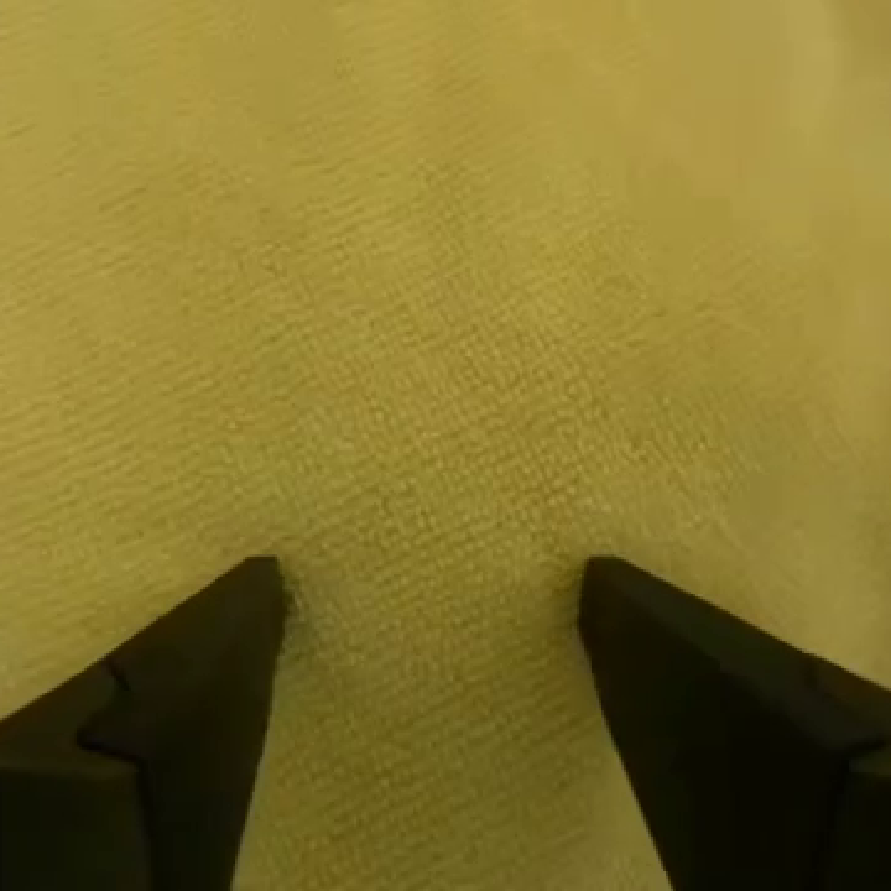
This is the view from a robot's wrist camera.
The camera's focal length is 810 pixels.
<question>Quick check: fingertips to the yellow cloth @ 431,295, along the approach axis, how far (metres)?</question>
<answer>0.025 m</answer>
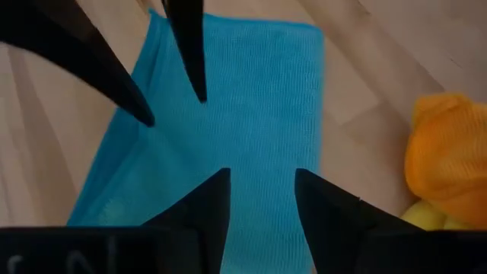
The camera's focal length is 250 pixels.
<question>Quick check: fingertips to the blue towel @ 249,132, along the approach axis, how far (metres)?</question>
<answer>0.086 m</answer>
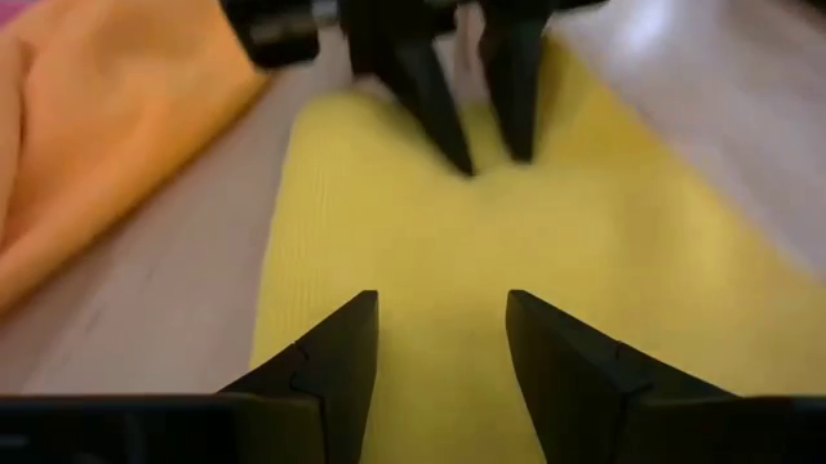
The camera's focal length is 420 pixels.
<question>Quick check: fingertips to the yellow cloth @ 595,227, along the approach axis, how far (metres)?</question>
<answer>0.044 m</answer>
